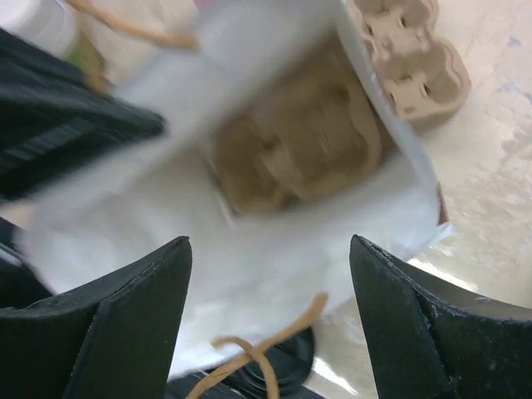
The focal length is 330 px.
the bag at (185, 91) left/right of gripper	left
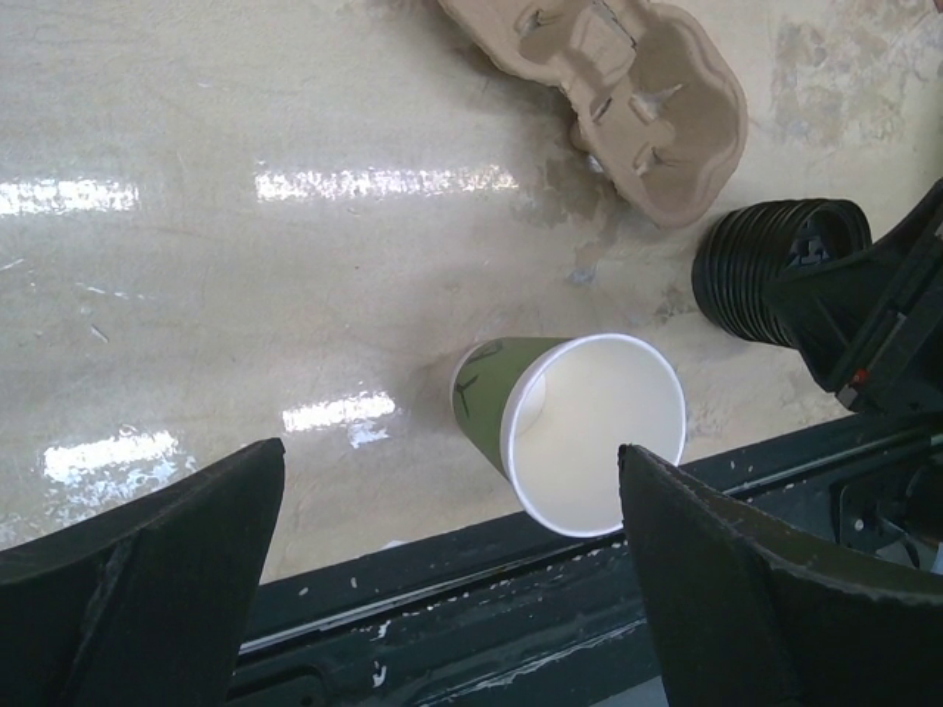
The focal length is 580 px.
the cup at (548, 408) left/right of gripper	right
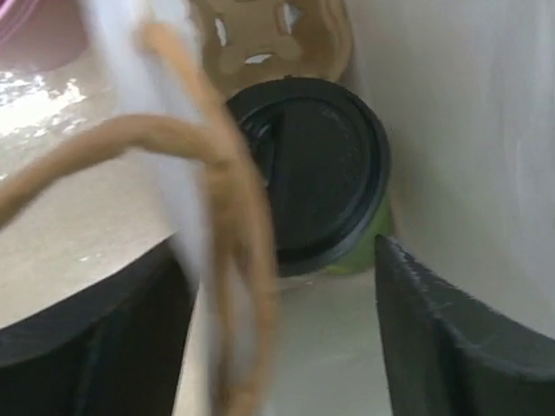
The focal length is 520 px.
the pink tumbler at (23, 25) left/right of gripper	left
